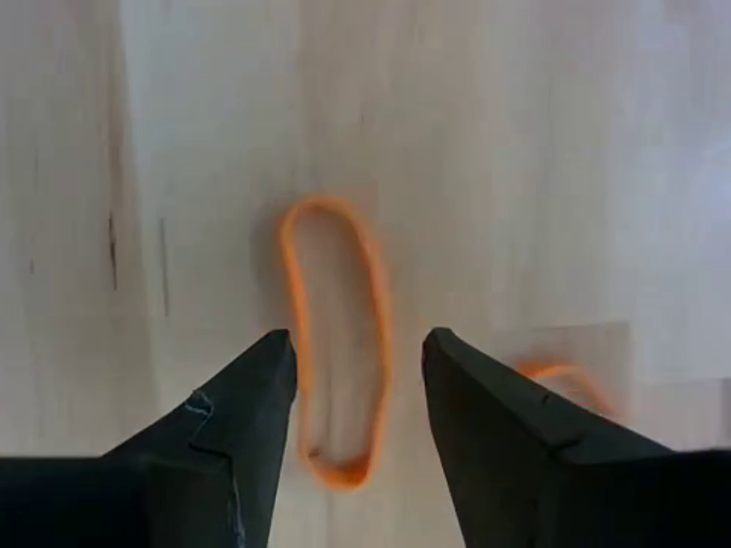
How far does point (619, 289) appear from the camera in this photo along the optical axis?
0.486ft

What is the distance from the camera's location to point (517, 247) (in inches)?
5.55

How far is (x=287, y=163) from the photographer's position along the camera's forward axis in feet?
0.417

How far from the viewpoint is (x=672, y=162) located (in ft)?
0.478

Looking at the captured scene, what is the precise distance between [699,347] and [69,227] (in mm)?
180

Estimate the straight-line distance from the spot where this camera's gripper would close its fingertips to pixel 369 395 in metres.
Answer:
0.033

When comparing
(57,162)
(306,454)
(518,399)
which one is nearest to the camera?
(518,399)

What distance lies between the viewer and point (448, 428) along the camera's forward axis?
3.65 inches

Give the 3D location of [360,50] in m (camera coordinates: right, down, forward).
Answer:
(-0.002, -0.057, 0.127)

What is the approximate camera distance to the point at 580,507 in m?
0.058

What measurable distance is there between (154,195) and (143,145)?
0.013 metres

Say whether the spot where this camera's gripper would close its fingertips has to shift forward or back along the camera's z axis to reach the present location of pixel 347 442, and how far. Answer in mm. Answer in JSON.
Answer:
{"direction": "forward", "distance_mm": 30}

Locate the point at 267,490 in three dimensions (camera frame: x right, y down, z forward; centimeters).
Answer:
(-1.6, 3.5, 7.9)

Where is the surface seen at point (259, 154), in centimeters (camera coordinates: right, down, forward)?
(-2.7, -3.1, 12.6)

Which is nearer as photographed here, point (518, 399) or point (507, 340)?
point (518, 399)

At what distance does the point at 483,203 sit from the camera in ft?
0.452

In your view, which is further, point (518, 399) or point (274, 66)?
point (274, 66)

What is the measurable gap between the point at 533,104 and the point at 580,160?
20mm

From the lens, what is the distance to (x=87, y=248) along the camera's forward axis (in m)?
0.121

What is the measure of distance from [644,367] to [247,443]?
0.132 metres

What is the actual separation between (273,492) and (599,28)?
0.459 feet

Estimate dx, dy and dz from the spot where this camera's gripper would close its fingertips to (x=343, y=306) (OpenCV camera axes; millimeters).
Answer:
(-7, -9, 25)

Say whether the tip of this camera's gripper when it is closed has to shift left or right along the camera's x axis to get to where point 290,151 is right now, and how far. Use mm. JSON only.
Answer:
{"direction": "left", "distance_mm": 20}

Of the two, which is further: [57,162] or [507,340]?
[507,340]

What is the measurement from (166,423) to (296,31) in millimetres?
101

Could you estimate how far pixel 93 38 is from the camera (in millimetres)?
115

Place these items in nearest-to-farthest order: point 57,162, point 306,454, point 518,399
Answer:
1. point 518,399
2. point 57,162
3. point 306,454
